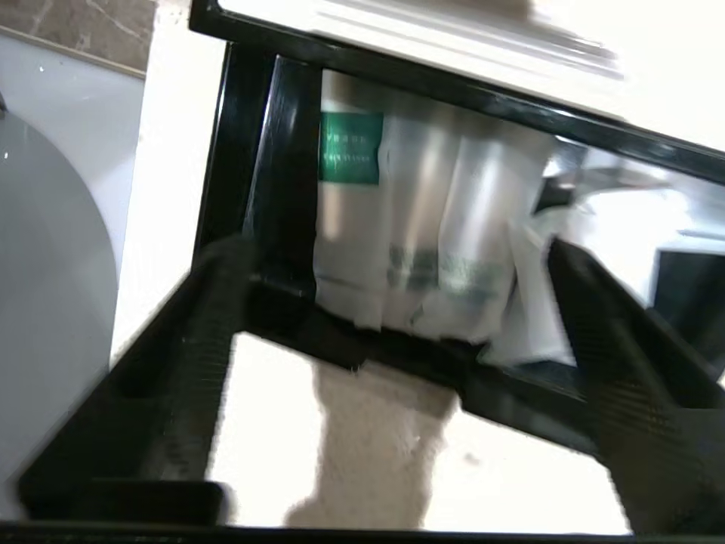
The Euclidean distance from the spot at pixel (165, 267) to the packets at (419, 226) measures 0.151m.
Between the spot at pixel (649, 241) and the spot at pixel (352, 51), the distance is 0.122m.
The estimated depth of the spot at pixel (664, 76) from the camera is 0.149m.
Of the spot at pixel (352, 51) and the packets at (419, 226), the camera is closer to the spot at pixel (352, 51).
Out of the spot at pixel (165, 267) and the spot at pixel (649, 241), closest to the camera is the spot at pixel (649, 241).
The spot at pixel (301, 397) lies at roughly 0.277m from the camera.
